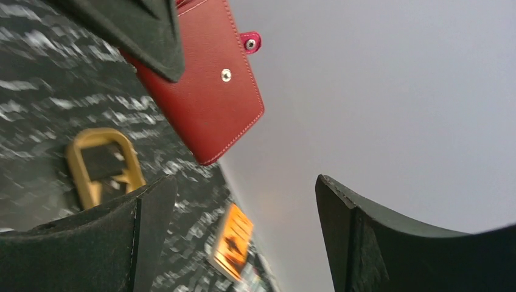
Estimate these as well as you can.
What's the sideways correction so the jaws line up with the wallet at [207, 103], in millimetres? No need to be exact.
left: 26
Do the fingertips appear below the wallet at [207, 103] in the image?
yes
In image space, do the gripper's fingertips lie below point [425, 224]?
no
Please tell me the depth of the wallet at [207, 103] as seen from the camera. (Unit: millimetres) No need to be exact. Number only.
178
